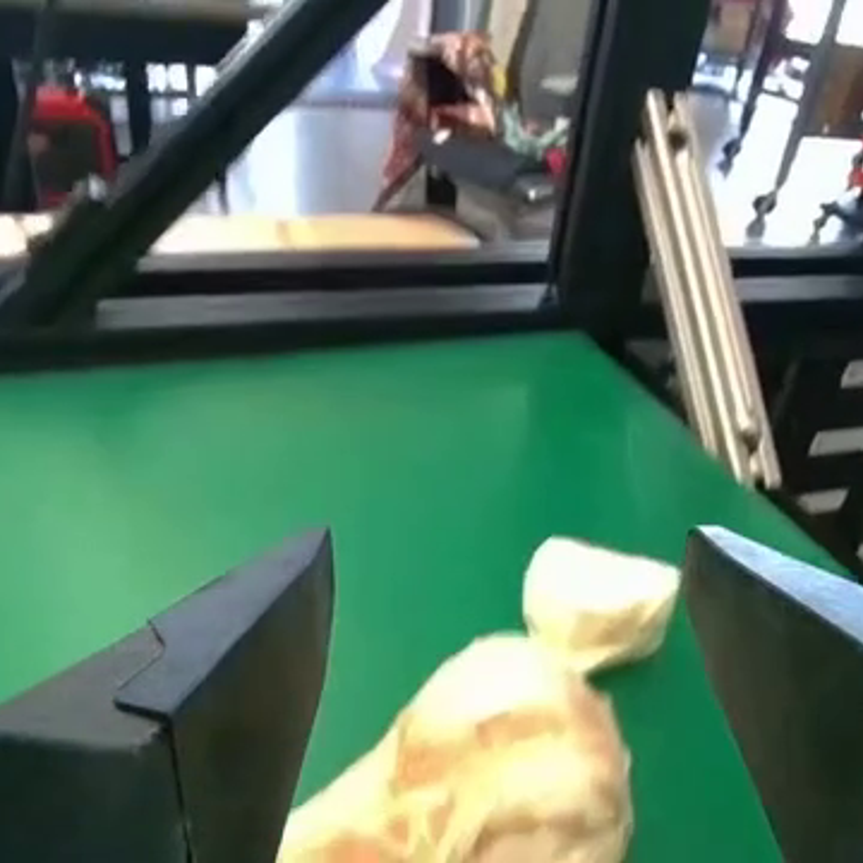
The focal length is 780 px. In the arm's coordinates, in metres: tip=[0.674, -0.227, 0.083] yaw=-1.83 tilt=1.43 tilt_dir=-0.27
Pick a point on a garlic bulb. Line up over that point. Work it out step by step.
Garlic bulb: pixel (485, 717)
Spot straight below the gripper: (492, 709)
Gap right in the picture ~ -0.001 m
Gap up in the picture ~ 0.000 m
Picture right, in the arm's axes = (cos(yaw), sin(yaw)) = (cos(-1.83), sin(-1.83)) = (-0.256, -0.967)
Picture up, in the arm's axes = (-sin(yaw), cos(yaw)) = (0.967, -0.256)
Move = gap right * picture right + gap up * picture up = -0.001 * (-0.256, -0.967) + 0.000 * (0.967, -0.256) = (0.000, 0.001) m
Target = tip + move = (0.674, -0.227) + (0.000, 0.001) = (0.674, -0.226) m
Length of the move = sqrt(0.000**2 + 0.001**2) = 0.001 m
Already lined up (within 0.02 m)? 0.001 < 0.02, so yes
